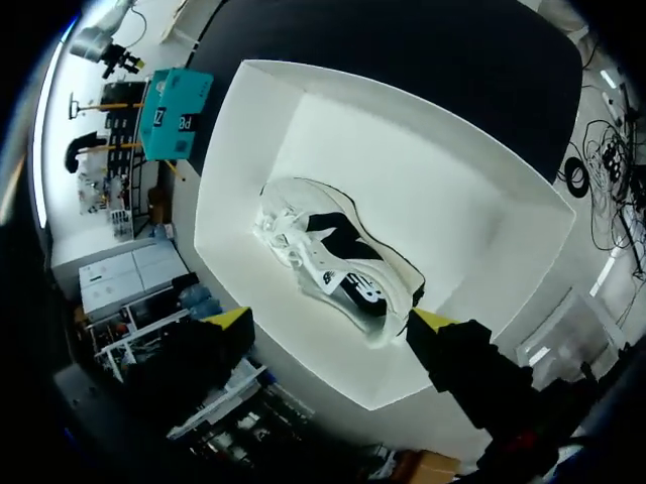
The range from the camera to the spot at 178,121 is 0.444 meters.
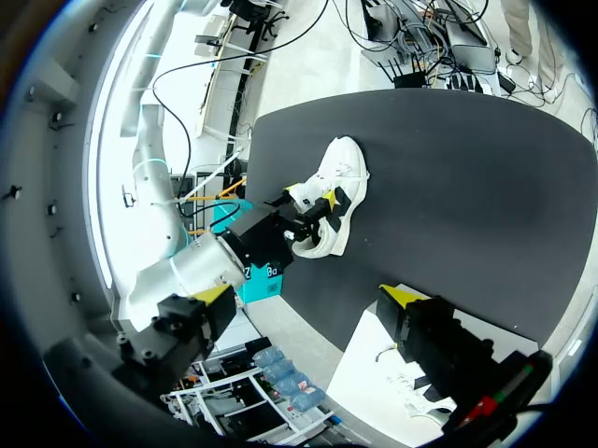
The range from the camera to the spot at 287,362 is 2.172 meters.
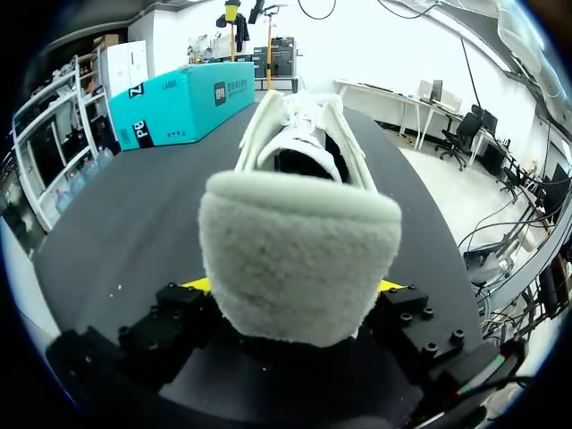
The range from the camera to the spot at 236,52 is 1.810 meters.
